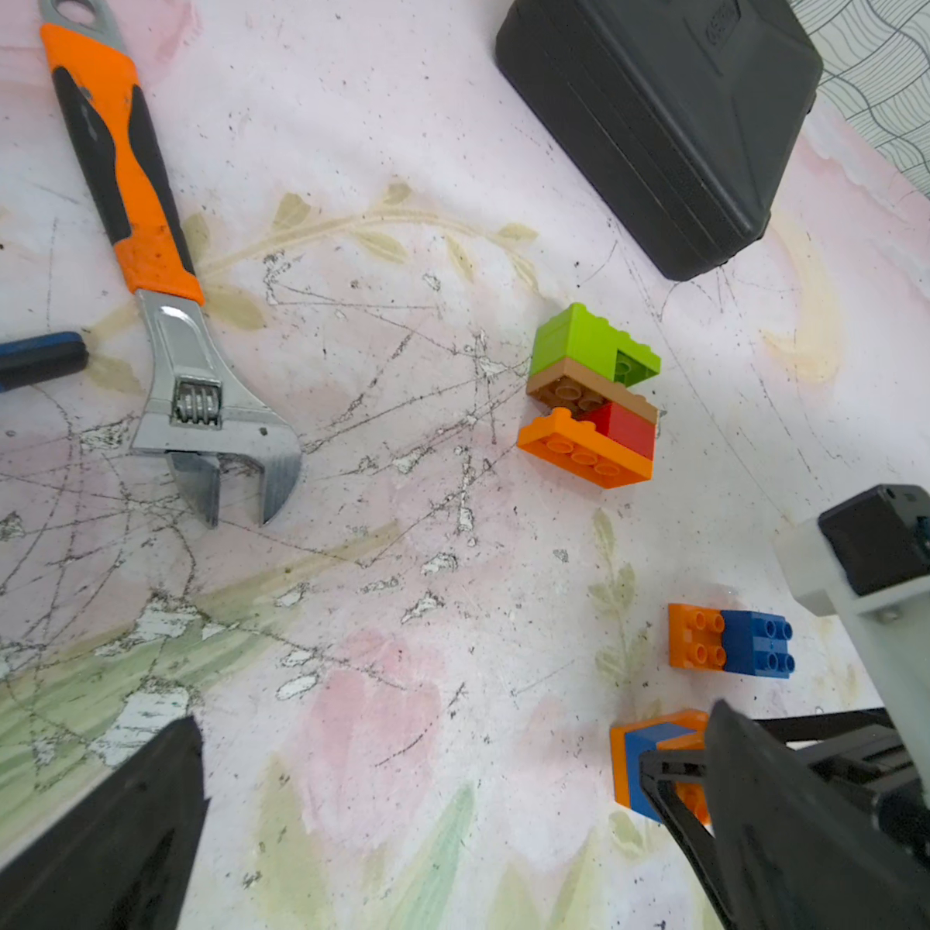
how much further does the gripper need to advance to be level with the long orange lego brick at column 563, row 440
1) 2.0 cm 2) 8.1 cm 3) 16.3 cm 4) 4.0 cm
3)
Should the gripper go up or down in the onboard camera view so it's aimed squarely at the wrench?
1) up 2) down
1)
Give the horizontal offset in the image from the fingertips to the wrench.
1) 9.0 cm left 2) 9.0 cm right
1)
Do you need to move left to be aligned with the long orange lego brick at column 563, row 440?
1) Yes 2) No
2)
What move in the plane perpendicular to the gripper's axis makes the tool tip face the black plastic case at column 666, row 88 head-on?
1) 11.4 cm right / 12.5 cm up 2) 11.4 cm left / 12.5 cm down 3) 11.4 cm right / 12.5 cm down 4) 11.4 cm left / 12.5 cm up
1)
How far must the jaws travel forward to reach the level of the wrench?
1) 22.6 cm 2) 11.0 cm
2)
